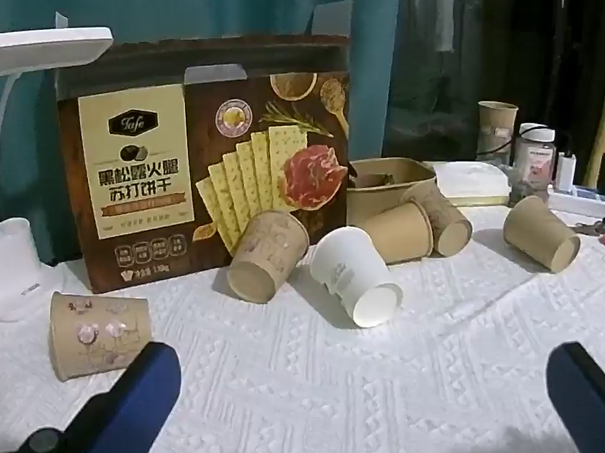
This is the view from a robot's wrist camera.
[request] Next: overall length of the brown cup seen at column 274, row 242. (Unit: cm) Answer in a sentence.
[reply] It comes to about 10.4 centimeters.
[request] Next: overall length of the white cup seen at column 349, row 265. (Unit: cm) Answer in a sentence.
[reply] It comes to about 10.0 centimeters.
[request] In three-dimensional space, how far apart are the white desk lamp seen at column 13, row 284 and the brown cup seen at column 274, row 242? (Unit: cm) Tell me briefly.
[reply] roughly 31.2 centimeters
[request] How wide should I open the fingers to get around the white cup seen at column 349, row 265? (Unit: cm) Tell me briefly.
[reply] Around 5.6 centimeters across.
[request] Where along the depth axis is the brown cup seen at column 274, row 242, counting from the camera? (Unit: cm) Answer in a sentence.
[reply] I'd say 43.7 centimeters.
[request] What would you say the width of the brown cup seen at column 274, row 242 is? (Unit: cm) Tell me briefly.
[reply] Something like 6.1 centimeters.
